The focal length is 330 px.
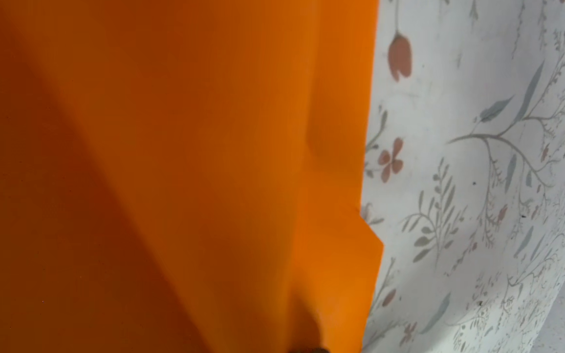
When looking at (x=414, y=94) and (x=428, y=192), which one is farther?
(x=428, y=192)

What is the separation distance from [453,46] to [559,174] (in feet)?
0.733

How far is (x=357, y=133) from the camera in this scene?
7.9cm

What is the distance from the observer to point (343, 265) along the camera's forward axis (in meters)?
0.094

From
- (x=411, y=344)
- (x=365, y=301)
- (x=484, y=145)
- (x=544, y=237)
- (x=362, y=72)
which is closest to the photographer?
(x=362, y=72)

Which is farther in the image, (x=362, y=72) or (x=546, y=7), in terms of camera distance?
(x=546, y=7)

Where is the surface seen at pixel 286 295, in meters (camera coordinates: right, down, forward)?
(0.001, 0.028, 0.083)

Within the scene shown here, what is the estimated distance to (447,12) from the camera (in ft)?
0.281

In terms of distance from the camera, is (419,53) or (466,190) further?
(466,190)

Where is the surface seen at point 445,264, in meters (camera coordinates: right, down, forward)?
(0.076, 0.039, 0.146)

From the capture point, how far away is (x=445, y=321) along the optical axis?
0.576 ft

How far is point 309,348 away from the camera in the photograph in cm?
9.5

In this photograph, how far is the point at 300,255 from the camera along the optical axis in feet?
0.269

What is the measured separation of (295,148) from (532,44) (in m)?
0.123

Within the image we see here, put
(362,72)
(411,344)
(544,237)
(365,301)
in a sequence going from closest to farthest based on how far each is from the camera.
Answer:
(362,72) → (365,301) → (411,344) → (544,237)

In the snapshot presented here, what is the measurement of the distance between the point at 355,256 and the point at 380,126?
3.7 centimetres

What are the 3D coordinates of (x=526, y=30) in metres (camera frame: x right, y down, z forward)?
(0.094, -0.053, 0.118)

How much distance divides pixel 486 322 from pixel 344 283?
21.8 centimetres

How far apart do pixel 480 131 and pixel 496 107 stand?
13mm

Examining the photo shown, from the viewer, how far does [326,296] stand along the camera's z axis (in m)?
0.093

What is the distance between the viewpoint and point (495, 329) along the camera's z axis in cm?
27.6

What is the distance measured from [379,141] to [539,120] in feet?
0.449

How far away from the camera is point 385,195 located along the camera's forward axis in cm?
9.6
